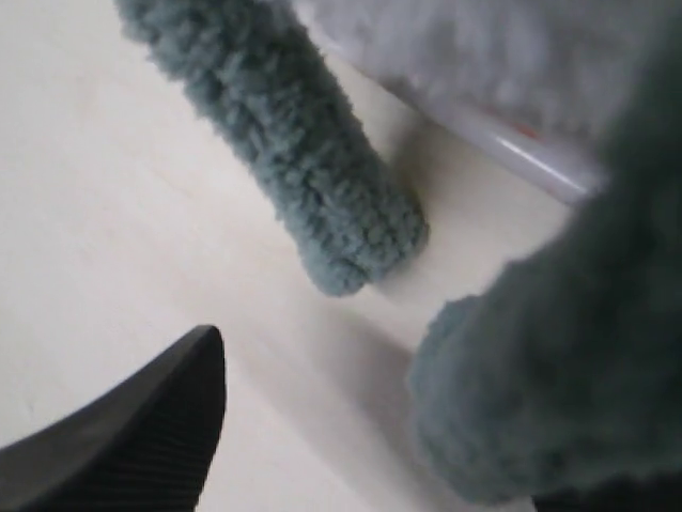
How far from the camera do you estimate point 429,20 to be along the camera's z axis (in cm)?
12.8

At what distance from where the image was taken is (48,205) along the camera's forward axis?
25.2cm

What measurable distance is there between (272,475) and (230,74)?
0.14m

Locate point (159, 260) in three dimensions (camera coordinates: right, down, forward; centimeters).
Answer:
(-7.0, 0.2, 20.4)

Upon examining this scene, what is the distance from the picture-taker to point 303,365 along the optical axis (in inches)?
6.51

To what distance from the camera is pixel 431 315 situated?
0.14 meters

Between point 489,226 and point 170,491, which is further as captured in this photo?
point 489,226

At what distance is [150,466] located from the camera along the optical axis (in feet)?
0.27

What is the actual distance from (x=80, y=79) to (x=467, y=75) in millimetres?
178

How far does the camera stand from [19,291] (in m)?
0.28

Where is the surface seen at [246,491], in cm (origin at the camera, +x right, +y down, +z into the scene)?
(-3.3, 8.1, 18.6)

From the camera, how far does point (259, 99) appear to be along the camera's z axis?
0.282 feet

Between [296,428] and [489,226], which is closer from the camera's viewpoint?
[489,226]

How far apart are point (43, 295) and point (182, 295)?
4.32 inches

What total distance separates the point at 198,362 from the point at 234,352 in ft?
0.27

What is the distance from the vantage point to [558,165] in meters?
0.11

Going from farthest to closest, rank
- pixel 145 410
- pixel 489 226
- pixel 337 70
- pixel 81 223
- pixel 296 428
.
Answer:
pixel 81 223 > pixel 296 428 > pixel 337 70 > pixel 489 226 > pixel 145 410

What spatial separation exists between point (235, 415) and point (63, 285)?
0.12 meters

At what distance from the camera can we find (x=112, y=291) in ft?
0.74

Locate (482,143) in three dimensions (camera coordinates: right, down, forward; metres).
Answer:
(0.033, -0.027, 0.124)

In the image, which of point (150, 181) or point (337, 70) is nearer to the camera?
point (337, 70)

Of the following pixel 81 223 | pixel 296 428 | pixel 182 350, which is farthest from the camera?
pixel 81 223

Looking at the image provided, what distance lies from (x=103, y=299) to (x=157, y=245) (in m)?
0.05
